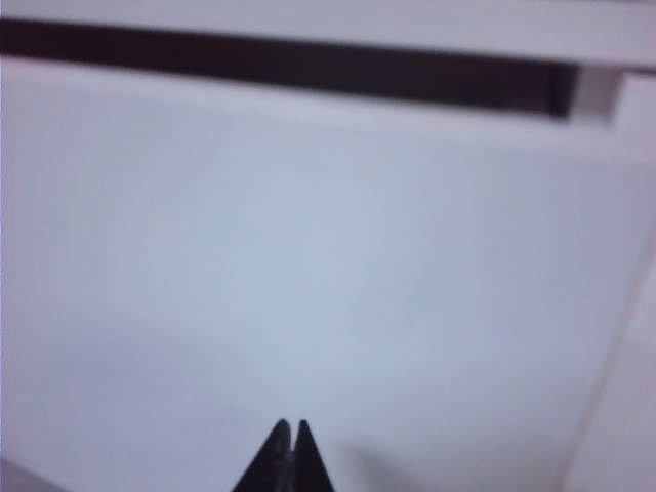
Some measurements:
Pixel (462, 23) or pixel (21, 463): which one is farther away from the camera?
pixel (21, 463)
Estimate depth: pixel (388, 16). Answer in m.
0.167m
Taking depth into account, what's the distance between pixel (462, 23) and pixel (21, 463), in m?
0.412m
